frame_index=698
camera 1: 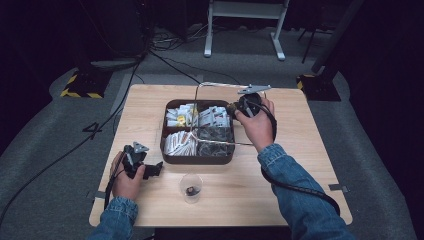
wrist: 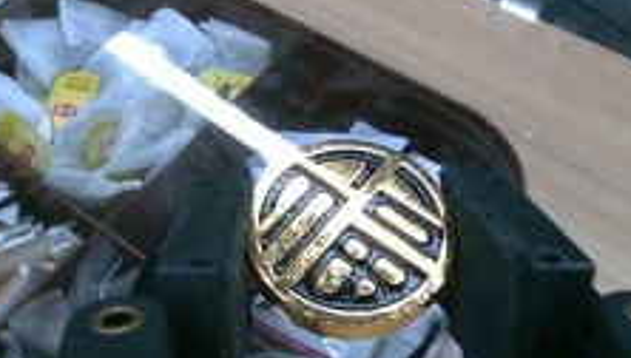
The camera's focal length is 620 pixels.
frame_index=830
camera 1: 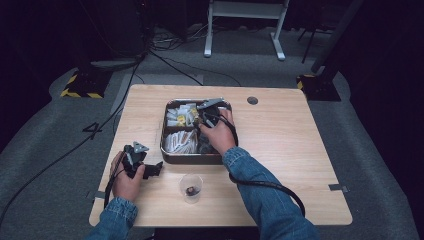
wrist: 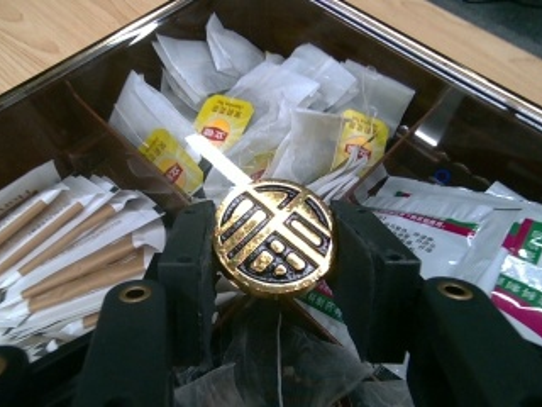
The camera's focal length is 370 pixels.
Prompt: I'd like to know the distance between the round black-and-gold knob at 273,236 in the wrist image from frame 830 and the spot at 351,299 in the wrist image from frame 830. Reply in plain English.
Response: A string stretched from the round black-and-gold knob at 273,236 in the wrist image from frame 830 to the spot at 351,299 in the wrist image from frame 830 would measure 2.3 cm.

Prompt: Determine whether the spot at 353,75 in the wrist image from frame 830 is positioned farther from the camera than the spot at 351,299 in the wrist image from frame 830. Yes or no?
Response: Yes.

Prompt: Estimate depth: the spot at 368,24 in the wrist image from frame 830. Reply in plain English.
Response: The distance from the camera to the spot at 368,24 in the wrist image from frame 830 comes out to 18.5 cm.

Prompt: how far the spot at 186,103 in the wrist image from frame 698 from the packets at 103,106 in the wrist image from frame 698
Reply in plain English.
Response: Measured point to point, the spot at 186,103 in the wrist image from frame 698 and the packets at 103,106 in the wrist image from frame 698 are 3.5 cm apart.

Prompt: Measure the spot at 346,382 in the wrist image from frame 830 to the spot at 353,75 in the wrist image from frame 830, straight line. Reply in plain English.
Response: The distance from the spot at 346,382 in the wrist image from frame 830 to the spot at 353,75 in the wrist image from frame 830 is 14.3 cm.

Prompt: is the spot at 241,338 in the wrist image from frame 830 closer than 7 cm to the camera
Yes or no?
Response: No.

